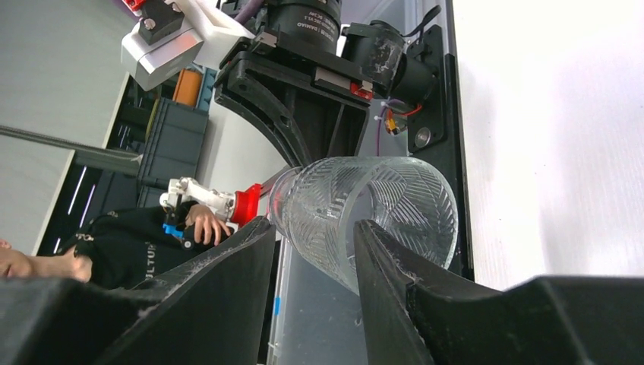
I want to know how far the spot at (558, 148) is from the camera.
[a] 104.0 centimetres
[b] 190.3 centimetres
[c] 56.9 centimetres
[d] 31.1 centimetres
[d]
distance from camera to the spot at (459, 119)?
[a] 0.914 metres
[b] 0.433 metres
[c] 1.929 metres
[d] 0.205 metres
[b]
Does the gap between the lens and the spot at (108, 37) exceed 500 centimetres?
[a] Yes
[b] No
[b]
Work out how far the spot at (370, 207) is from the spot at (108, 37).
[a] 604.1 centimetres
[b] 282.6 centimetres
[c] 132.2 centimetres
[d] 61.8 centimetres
[b]
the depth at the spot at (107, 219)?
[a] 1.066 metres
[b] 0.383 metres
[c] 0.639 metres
[a]
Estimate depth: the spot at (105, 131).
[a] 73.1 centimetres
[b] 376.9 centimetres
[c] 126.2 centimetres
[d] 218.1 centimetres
[d]
